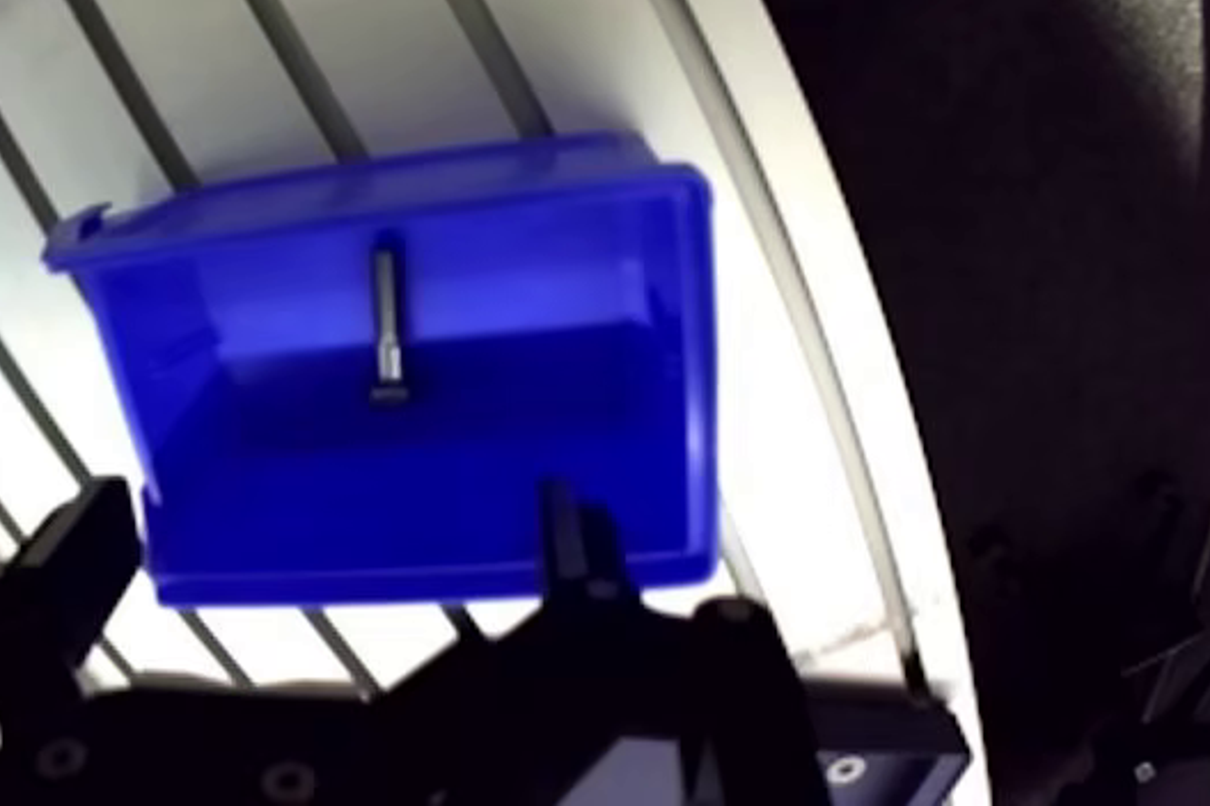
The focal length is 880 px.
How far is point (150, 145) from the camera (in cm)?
24.6
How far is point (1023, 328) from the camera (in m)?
1.212
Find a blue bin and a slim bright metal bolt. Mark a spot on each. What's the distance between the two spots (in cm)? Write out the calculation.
Blue bin: pixel (333, 495), depth ≈ 24.9 cm
Slim bright metal bolt: pixel (388, 392), depth ≈ 25.7 cm
Offset across the image ≈ 3.3 cm
Depth offset = 25.7 - 24.9 = 0.8 cm
Straight-line distance = √(offset across the image² + depth offset²) = √(3.3² + 0.8²) = 3.4 cm
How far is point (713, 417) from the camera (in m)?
0.193
